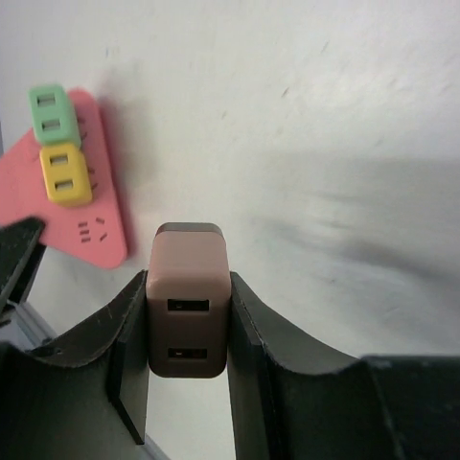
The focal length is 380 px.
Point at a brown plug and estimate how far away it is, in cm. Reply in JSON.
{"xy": [185, 297], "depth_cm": 11.2}
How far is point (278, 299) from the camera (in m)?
0.211
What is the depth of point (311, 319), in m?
0.196
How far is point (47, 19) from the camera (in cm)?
39.0
